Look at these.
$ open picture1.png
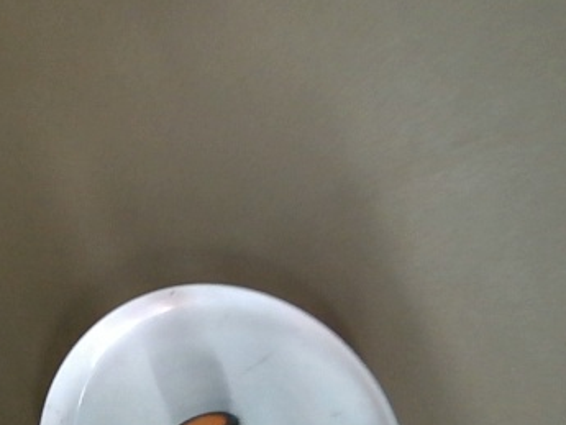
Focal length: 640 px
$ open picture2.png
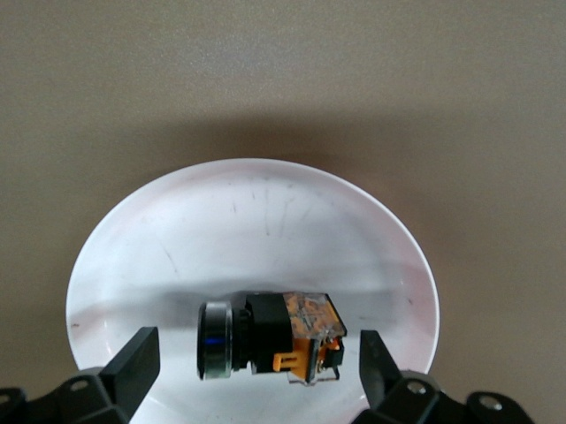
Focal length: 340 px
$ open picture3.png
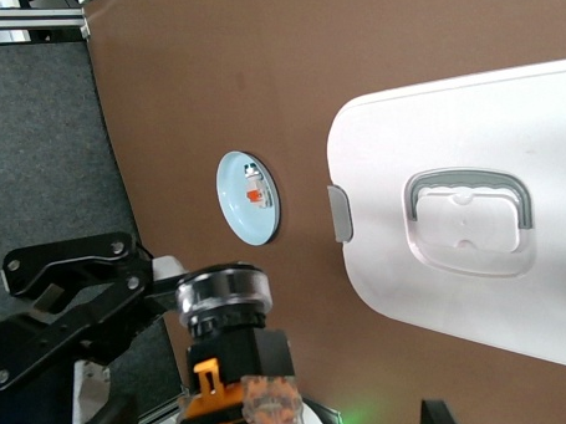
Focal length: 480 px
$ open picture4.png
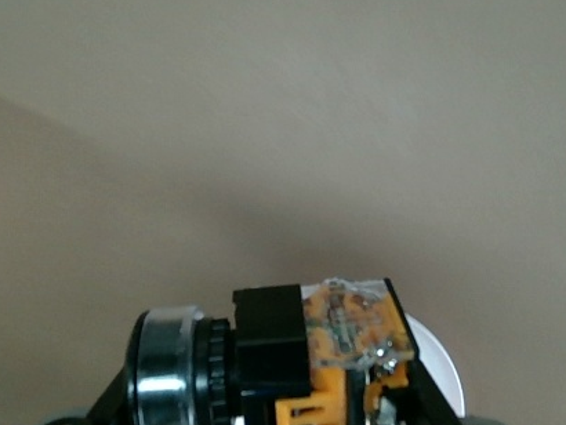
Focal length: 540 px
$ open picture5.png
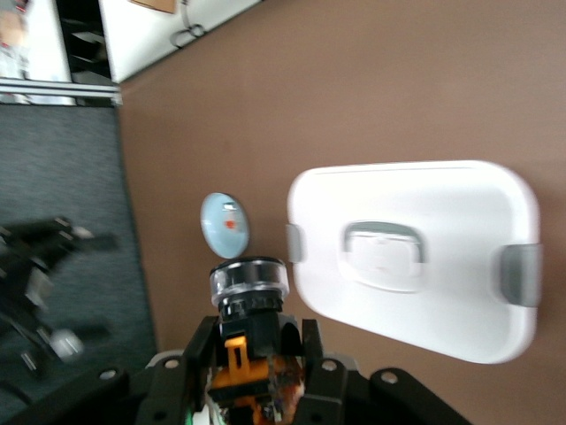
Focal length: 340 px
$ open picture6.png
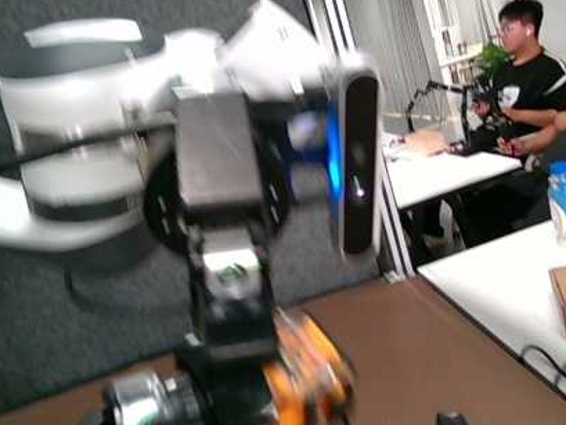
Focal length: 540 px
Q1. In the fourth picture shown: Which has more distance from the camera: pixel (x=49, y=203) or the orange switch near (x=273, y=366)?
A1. pixel (x=49, y=203)

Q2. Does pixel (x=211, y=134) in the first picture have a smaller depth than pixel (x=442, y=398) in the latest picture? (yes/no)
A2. yes

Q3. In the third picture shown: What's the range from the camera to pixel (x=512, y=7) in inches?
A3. about 19 inches

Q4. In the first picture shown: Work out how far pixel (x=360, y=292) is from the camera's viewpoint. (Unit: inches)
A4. about 12 inches

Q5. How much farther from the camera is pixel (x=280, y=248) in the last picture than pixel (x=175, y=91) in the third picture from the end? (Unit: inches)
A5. 36 inches

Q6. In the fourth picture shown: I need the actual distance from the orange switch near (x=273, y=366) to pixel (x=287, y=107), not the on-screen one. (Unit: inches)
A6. about 13 inches

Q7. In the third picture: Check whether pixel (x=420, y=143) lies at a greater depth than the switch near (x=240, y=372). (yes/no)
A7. yes

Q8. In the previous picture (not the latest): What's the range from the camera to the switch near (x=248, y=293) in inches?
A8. about 6 inches

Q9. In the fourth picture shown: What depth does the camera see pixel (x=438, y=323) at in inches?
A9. about 17 inches

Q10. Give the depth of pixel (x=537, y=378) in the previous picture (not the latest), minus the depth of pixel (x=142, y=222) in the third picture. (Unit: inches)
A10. -37 inches

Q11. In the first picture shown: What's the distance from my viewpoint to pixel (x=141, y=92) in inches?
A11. about 13 inches

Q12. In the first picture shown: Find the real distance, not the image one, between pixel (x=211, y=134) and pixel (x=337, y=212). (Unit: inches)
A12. about 3 inches

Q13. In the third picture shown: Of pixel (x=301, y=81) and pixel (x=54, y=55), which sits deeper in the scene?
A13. pixel (x=54, y=55)

